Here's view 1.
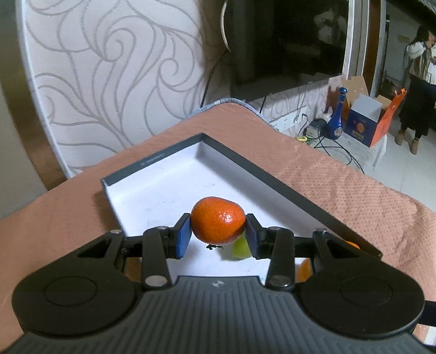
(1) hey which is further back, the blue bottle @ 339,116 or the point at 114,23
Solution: The blue bottle @ 339,116.
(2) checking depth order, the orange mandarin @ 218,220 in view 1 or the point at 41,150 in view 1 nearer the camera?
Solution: The orange mandarin @ 218,220 in view 1.
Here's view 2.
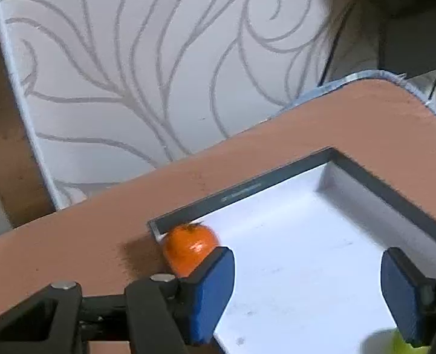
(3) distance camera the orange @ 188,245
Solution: 32.3 cm.
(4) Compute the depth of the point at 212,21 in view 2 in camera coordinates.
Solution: 52.4 cm.
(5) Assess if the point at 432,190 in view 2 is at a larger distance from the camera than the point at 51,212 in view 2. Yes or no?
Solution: No.
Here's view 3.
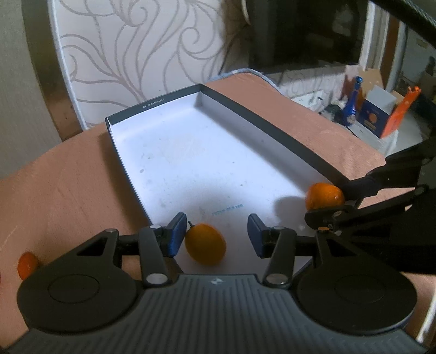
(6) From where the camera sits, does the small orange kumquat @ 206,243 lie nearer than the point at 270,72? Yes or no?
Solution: Yes.
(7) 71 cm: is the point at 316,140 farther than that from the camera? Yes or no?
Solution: No.
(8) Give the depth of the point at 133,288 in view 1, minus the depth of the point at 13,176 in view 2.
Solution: -37.8 cm.
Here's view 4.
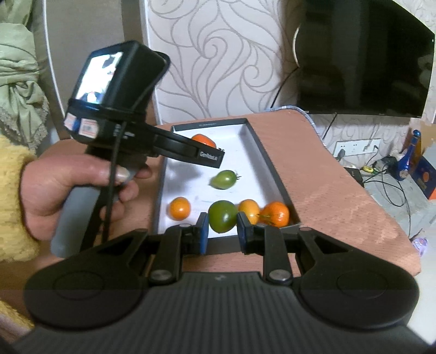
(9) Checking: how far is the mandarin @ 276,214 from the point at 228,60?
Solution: 51.6 cm.
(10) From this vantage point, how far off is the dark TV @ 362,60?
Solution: 51.0 cm.
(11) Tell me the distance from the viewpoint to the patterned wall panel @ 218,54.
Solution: 55.4 cm.
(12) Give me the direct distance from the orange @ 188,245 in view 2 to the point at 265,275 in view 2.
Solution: 6.1 cm.
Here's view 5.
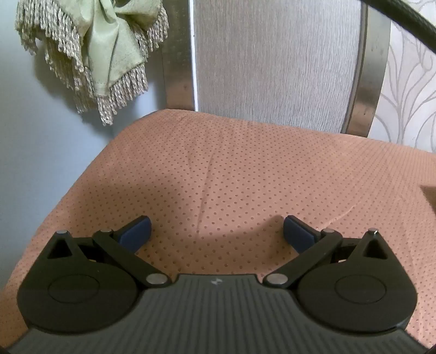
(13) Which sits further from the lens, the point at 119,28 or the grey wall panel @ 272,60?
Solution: The grey wall panel @ 272,60.
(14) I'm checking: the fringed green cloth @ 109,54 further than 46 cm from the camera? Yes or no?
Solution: No.
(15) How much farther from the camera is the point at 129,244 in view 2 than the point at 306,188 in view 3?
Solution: 15.9 cm.
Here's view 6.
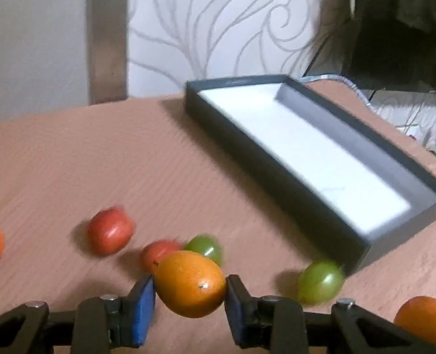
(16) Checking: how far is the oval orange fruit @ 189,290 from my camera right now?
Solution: 13.5 cm.
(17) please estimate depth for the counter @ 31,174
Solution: 30.2 cm.
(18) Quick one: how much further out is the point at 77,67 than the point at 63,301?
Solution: 24.3 cm.
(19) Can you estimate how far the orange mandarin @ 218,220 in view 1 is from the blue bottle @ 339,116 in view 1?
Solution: 118.0 cm.
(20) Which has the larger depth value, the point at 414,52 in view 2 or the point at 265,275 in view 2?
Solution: The point at 414,52 in view 2.
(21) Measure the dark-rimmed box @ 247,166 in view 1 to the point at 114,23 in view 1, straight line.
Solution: 39.6 cm.
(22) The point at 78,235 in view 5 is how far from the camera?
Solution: 14.1 cm.
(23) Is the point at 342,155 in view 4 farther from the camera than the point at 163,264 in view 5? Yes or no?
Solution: Yes.
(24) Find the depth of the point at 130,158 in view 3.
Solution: 25.9 cm.
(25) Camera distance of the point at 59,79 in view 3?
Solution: 27.0 cm.
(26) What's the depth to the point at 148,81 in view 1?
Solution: 44.1 cm.
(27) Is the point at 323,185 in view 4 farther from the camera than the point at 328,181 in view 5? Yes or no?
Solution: Yes.
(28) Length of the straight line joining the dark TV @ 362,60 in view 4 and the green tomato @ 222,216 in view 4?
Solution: 75.3 cm.
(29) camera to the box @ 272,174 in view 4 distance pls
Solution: 30.3 cm.
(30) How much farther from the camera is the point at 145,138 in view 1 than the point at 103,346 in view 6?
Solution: 44.3 cm.
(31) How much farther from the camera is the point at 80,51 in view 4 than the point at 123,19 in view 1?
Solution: 10.0 cm.
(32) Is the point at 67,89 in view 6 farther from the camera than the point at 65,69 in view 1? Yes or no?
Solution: Yes.
